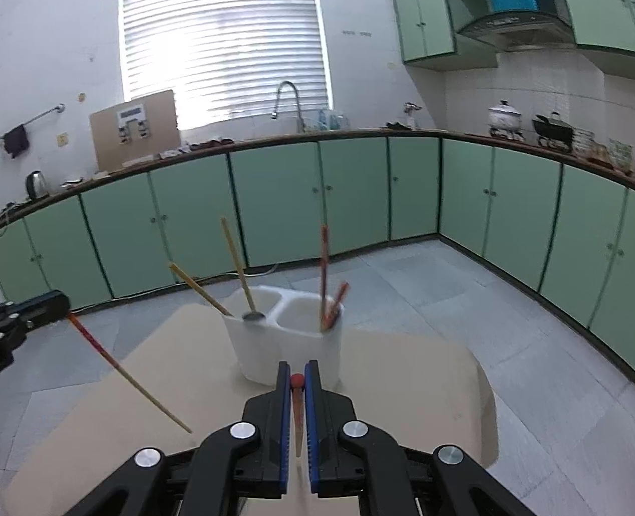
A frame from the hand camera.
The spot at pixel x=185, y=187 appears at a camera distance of 1.51 metres.
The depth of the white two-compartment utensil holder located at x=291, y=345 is 0.34 metres.
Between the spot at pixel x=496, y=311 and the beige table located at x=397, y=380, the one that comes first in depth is the beige table located at x=397, y=380.
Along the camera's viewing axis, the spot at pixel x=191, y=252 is 1.65 metres out.
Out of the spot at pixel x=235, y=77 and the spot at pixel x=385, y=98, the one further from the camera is the spot at pixel x=385, y=98.
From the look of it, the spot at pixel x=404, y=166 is 1.88 metres from the camera.
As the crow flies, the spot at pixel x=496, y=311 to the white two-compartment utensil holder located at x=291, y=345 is 1.36 metres.
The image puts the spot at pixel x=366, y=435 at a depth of 0.07 metres.
